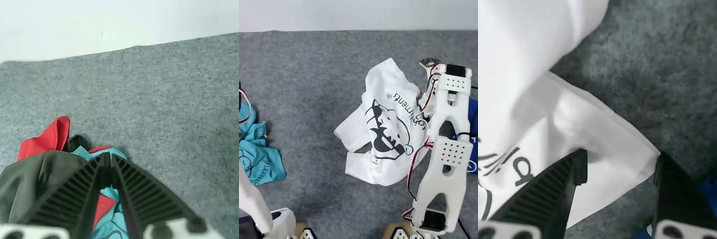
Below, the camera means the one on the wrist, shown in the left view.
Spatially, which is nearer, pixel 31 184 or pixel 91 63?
pixel 31 184

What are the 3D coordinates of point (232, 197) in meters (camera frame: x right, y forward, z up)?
(0.163, 0.322, -0.113)

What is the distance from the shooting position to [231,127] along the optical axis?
36.8cm

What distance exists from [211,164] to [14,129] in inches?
15.36

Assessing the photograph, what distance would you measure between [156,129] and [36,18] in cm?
31.9

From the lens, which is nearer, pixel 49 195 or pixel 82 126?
pixel 49 195

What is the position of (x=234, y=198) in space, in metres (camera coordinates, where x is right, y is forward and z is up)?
(0.165, 0.321, -0.114)

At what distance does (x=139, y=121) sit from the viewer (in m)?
0.413

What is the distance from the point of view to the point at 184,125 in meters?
0.389

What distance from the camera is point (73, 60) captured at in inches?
20.80

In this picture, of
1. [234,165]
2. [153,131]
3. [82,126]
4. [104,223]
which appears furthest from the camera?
[82,126]

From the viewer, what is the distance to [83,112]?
45.5 cm

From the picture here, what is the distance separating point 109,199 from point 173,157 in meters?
0.125

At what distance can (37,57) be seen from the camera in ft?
1.783

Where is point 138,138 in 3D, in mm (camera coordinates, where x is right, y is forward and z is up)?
(33, 400, -34)

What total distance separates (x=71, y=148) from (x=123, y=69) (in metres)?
0.200

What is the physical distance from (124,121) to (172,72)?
137mm

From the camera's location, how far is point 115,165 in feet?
0.394

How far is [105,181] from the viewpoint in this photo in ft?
0.400

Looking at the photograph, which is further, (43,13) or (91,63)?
(91,63)

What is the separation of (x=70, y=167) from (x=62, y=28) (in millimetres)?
294

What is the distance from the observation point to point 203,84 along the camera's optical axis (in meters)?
0.416

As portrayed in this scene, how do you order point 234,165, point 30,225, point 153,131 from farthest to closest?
point 153,131
point 234,165
point 30,225
